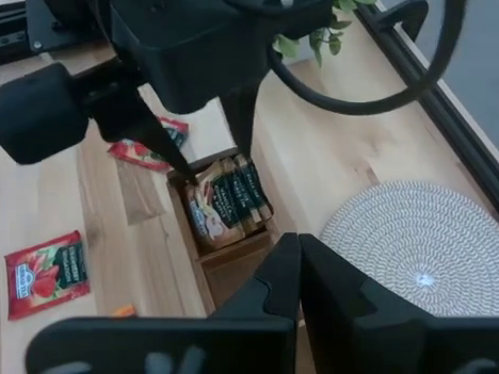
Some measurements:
Side to side, the width of the red sachet at x=46, y=267 is about 7.4 cm.
The z-distance from the camera to the red sachet at x=46, y=267 is 33.3 cm.
